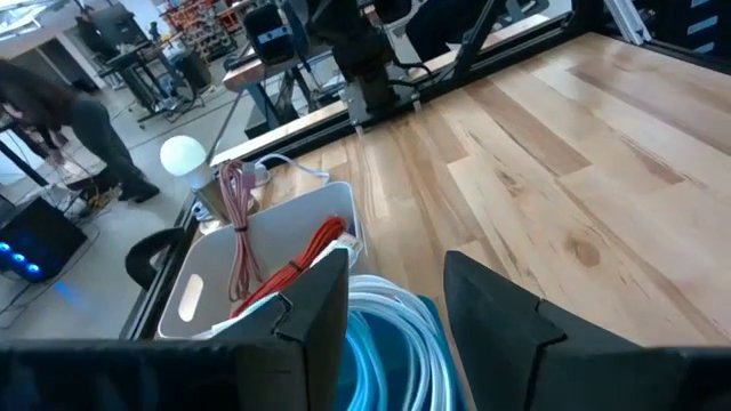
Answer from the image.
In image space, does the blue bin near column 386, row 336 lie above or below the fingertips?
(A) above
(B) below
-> B
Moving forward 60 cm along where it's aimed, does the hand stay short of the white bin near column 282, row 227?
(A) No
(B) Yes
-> A
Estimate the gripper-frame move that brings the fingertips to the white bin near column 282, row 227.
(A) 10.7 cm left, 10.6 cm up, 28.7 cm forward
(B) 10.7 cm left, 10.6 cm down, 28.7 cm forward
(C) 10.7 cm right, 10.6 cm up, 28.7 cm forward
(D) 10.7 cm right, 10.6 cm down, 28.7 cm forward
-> B
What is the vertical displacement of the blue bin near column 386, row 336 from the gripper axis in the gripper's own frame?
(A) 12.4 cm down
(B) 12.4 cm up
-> A
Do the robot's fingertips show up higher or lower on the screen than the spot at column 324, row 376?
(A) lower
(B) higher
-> B
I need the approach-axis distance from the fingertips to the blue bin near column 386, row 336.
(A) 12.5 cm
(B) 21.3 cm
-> A
